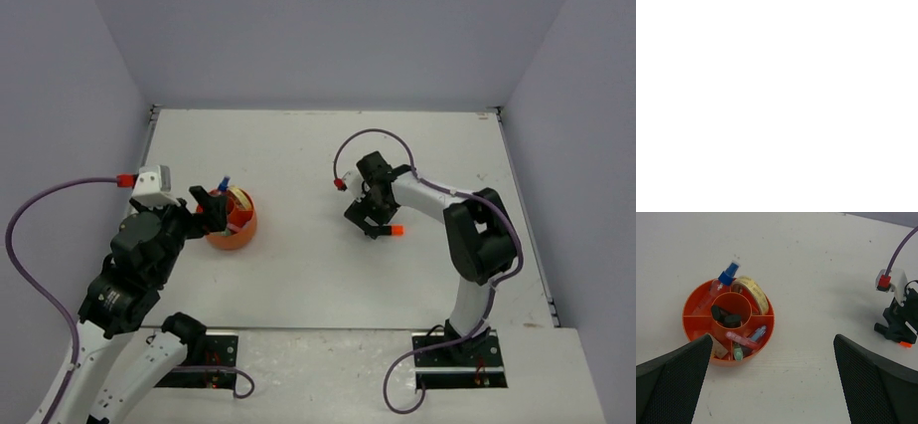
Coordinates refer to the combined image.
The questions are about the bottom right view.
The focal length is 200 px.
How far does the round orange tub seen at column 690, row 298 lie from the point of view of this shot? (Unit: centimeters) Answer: Looking through the camera, the round orange tub seen at column 690, row 298 is about 33.5 cm away.
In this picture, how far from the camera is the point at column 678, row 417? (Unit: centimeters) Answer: Along the camera's viewing axis, the point at column 678, row 417 is 10.4 cm out.
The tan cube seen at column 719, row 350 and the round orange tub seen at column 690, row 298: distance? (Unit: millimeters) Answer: The straight-line distance between the tan cube seen at column 719, row 350 and the round orange tub seen at column 690, row 298 is 102 mm.
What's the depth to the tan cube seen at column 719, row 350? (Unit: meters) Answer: Measured from the camera, the tan cube seen at column 719, row 350 is 0.364 m away.
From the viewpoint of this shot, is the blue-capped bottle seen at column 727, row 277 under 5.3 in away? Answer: Nope
